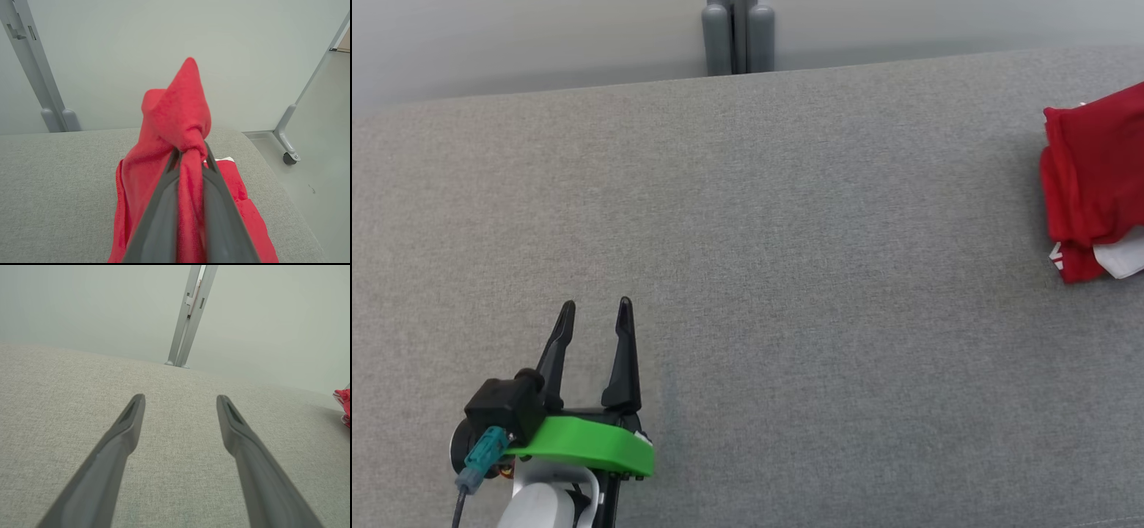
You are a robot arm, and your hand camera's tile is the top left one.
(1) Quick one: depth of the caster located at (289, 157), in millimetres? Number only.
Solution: 842
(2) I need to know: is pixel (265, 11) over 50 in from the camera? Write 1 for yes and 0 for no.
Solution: 0
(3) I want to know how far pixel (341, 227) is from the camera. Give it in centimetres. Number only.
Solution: 64.7
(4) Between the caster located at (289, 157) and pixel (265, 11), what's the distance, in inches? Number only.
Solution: 25.7
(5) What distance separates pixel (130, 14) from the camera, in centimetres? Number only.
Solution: 47.3
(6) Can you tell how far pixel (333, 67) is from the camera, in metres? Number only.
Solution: 1.908
